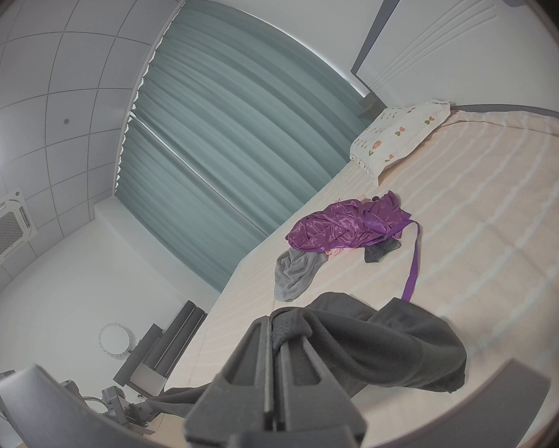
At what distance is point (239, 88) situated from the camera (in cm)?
135.9

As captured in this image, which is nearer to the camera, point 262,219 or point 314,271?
point 314,271

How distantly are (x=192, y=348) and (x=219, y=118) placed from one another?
2.001 m

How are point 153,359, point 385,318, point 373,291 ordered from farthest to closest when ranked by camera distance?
point 153,359 > point 373,291 > point 385,318

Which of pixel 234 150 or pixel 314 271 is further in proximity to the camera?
pixel 234 150

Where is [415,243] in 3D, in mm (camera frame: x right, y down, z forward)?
(285, 38, 307)

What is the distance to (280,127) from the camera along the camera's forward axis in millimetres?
1481

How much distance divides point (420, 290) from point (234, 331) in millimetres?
725

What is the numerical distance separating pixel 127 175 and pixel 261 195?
7.519 feet

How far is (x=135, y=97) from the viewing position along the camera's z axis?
149.6 cm

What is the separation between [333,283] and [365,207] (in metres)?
0.248

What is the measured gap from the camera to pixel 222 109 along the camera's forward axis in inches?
58.14

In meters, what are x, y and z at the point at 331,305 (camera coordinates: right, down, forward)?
(0.118, 0.179, 0.352)

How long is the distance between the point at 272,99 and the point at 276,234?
1.230 metres

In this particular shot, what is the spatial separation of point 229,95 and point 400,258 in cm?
185.1

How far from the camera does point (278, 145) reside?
1.565 meters

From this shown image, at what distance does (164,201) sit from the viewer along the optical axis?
7.124 ft

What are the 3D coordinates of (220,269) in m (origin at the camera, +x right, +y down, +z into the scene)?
(-0.928, 0.716, 2.559)

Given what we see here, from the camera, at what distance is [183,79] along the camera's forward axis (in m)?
1.361

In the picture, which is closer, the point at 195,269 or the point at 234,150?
the point at 234,150

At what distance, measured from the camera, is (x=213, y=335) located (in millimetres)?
830

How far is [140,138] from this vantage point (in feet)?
5.817

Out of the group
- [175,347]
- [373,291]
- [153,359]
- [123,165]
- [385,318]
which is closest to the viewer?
[385,318]
